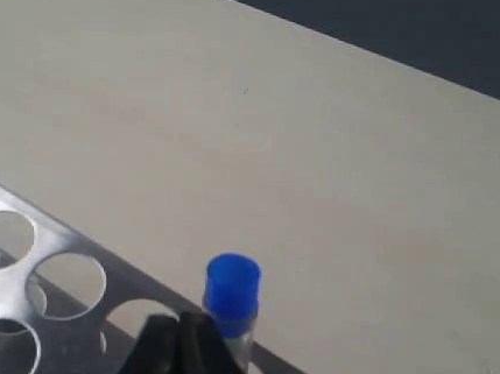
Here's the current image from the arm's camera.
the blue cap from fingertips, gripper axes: 1.1 centimetres right / 1.6 centimetres up / 0.3 centimetres forward
